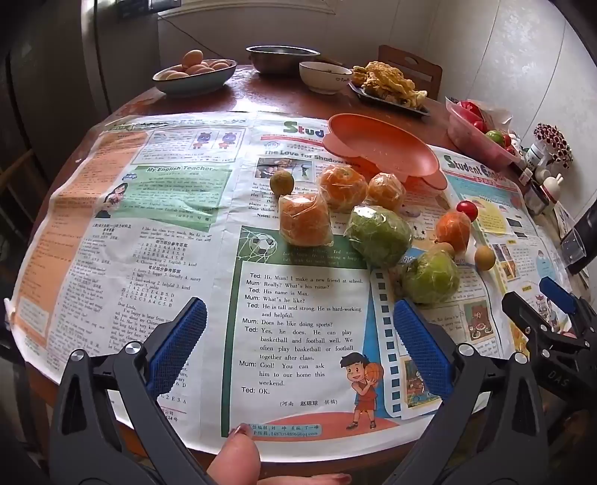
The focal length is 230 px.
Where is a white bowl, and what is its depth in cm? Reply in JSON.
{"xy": [324, 78], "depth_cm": 36.6}
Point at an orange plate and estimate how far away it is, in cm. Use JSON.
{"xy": [372, 143], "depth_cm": 29.1}
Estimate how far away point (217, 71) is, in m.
0.322
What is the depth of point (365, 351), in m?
0.138
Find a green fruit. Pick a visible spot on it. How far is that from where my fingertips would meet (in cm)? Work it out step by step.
Where the fingertips would meet: at (297, 299), depth: about 13.1 cm
Green fruit: at (380, 234), depth: about 15.6 cm
Ahead = object depth - fingertip depth = 15.6 - 13.1 = 2.5 cm
Right of the fingertips: about 5.8 cm
Down from the fingertips: about -3.8 cm
Distance = sqrt(ahead^2 + right^2 + down^2) = sqrt(2.5^2 + 5.8^2 + (-3.8)^2) = 7.4 cm
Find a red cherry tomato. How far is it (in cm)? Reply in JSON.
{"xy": [465, 206], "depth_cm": 21.9}
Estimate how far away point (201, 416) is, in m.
0.098
